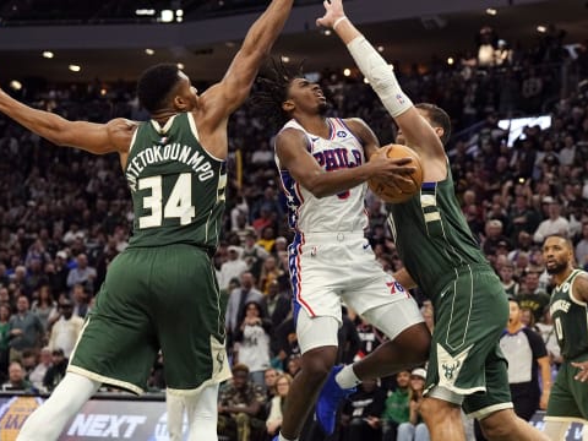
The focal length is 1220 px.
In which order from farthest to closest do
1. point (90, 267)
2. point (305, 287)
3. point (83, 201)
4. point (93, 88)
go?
point (93, 88), point (83, 201), point (90, 267), point (305, 287)

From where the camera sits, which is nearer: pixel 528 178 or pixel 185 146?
pixel 185 146

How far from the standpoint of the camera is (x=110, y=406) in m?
13.4

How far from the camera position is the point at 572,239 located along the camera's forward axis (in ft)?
55.0

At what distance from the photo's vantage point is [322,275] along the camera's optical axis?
7.40m

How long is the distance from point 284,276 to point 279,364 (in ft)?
6.66

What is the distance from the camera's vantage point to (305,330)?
7305 mm

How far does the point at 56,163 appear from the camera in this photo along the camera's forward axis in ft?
96.0

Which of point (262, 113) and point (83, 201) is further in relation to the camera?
point (83, 201)

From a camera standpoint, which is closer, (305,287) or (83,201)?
(305,287)

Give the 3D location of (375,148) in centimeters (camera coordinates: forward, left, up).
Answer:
(751, -50, 44)

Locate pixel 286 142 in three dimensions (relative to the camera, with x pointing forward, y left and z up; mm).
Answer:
(7226, 47, 460)

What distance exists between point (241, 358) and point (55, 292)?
655cm

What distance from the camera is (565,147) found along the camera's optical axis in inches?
788

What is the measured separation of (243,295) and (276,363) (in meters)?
1.87

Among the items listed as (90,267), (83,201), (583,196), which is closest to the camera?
(583,196)

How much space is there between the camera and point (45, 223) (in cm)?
2596

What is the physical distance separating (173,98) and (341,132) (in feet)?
4.55

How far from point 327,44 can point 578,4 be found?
675cm

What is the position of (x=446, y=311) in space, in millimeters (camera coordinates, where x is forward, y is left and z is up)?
(6965, -872, -522)

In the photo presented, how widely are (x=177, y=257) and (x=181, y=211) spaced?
251 mm

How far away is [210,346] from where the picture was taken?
6.26 m

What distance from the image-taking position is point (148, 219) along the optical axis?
20.7 feet
